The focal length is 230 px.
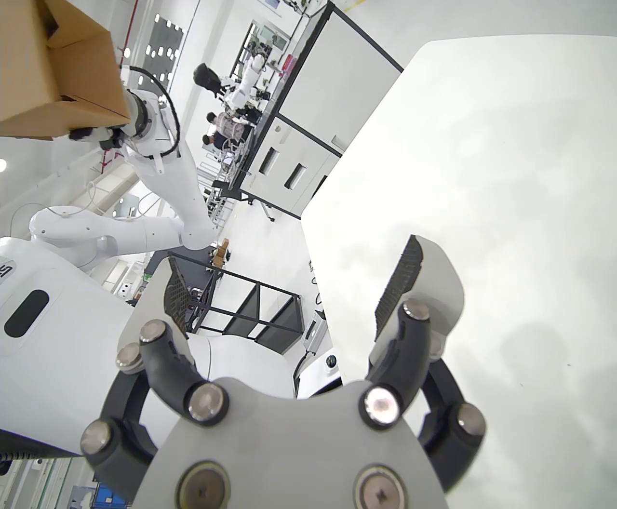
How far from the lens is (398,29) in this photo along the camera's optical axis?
2.336m

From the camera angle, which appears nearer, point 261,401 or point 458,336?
point 261,401

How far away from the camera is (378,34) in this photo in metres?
2.657

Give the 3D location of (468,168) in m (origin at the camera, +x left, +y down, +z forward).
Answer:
(-0.250, -0.110, 0.346)

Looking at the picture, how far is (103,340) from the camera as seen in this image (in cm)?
31.6

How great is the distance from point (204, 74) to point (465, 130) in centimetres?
230.6

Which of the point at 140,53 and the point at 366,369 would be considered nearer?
the point at 366,369

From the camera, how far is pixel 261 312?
2455 mm

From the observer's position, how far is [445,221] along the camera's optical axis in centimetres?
34.7

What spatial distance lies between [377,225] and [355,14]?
459.1 centimetres

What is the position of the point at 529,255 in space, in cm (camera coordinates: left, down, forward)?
(-24.8, 1.7, 24.1)

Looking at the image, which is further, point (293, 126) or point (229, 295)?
point (229, 295)

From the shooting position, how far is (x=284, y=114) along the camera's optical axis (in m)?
0.877

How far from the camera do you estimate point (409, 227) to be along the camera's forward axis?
40.2 cm

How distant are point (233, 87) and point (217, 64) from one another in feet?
15.792

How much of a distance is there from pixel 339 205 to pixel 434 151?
10.48 inches

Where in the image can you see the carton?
(52, 72)

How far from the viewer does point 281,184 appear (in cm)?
105.6
